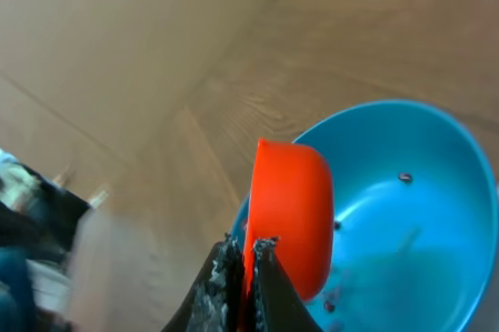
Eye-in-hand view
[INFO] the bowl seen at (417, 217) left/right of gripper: right
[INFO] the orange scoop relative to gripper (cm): right 1, up 0, forward 2
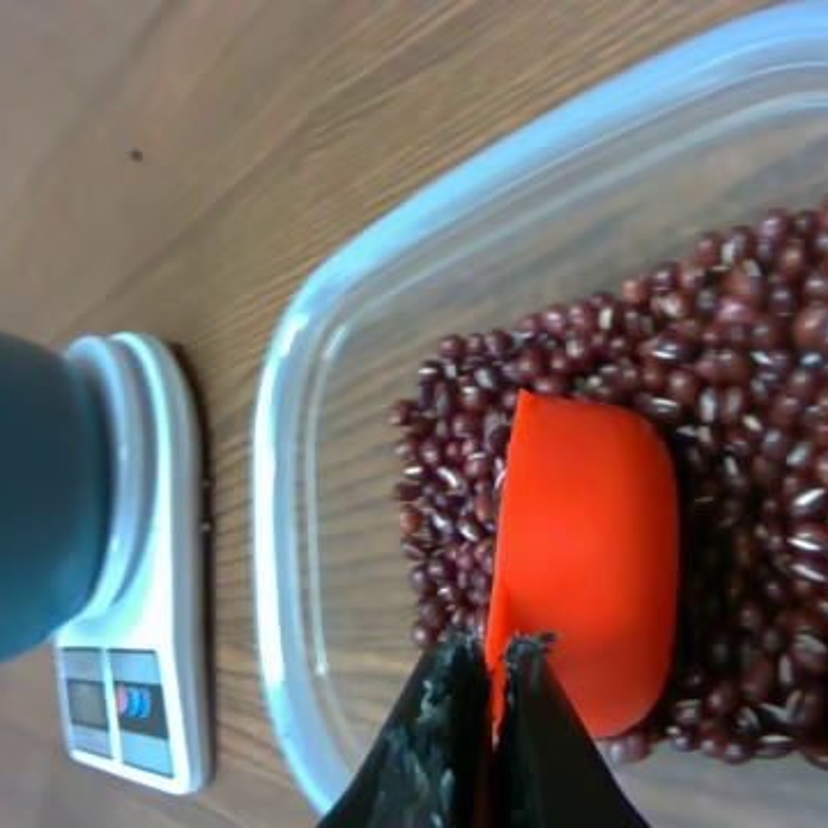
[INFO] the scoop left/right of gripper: right
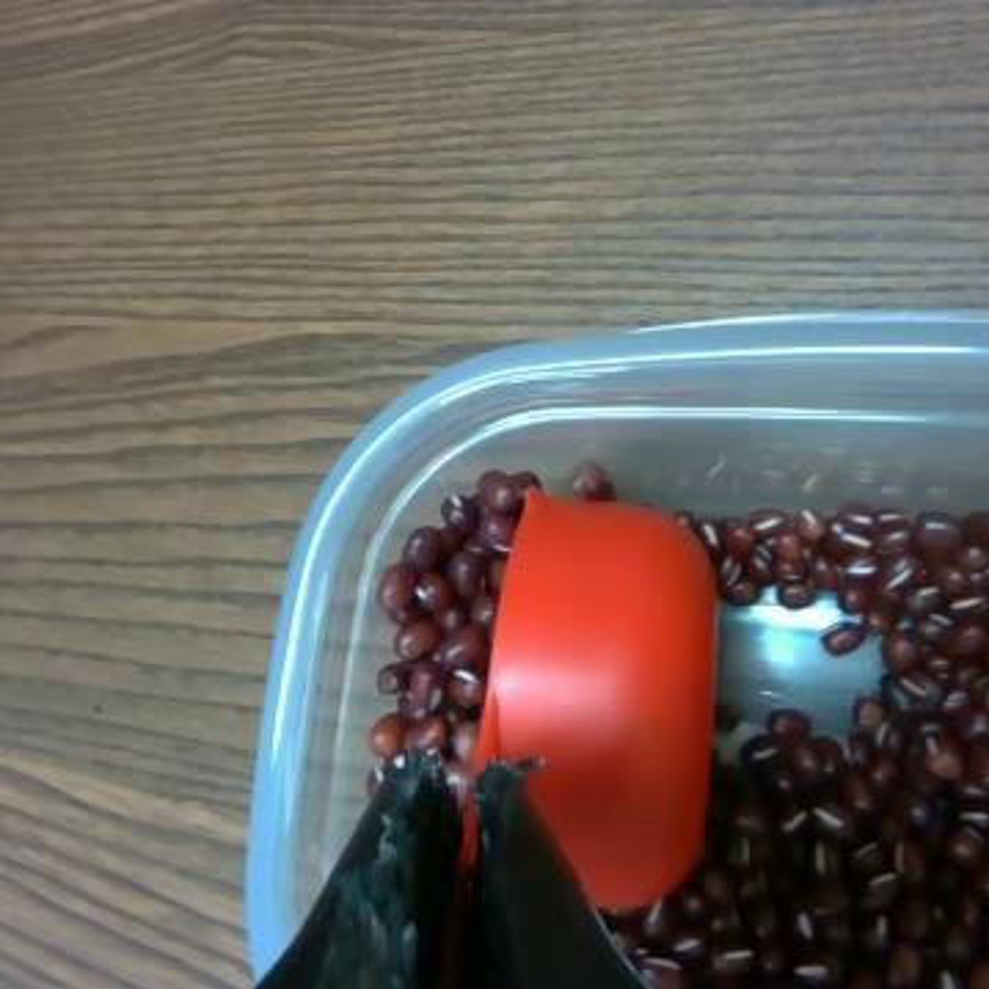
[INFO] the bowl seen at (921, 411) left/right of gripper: right
